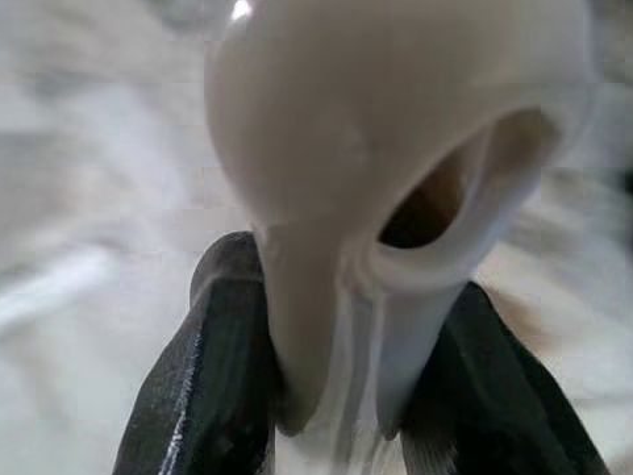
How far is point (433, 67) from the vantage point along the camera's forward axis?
0.078 meters

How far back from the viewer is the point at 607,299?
95.8cm

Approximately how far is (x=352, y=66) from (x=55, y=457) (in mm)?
880

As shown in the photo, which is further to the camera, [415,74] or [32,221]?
[32,221]

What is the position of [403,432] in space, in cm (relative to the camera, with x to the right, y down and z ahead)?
(1.2, 2.8, 7.8)

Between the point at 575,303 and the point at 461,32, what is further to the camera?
the point at 575,303

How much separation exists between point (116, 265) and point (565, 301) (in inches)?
29.86

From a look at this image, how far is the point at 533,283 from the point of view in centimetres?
95.1

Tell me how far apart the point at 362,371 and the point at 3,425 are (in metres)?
0.907

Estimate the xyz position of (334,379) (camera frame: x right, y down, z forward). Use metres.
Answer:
(0.002, 0.018, 0.067)

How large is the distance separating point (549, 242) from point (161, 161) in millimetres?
726

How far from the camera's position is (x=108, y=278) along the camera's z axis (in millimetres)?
854

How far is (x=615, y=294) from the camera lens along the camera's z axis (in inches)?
38.08

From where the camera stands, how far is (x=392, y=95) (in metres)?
0.077

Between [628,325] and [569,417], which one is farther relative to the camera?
[628,325]

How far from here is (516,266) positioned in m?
0.964

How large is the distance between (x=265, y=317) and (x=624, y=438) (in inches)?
38.38

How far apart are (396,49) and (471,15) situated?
14 mm

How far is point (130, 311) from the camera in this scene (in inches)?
33.11

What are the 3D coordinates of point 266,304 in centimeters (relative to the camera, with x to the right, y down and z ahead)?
(-0.6, 0.8, 6.7)

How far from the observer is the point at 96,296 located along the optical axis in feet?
2.767
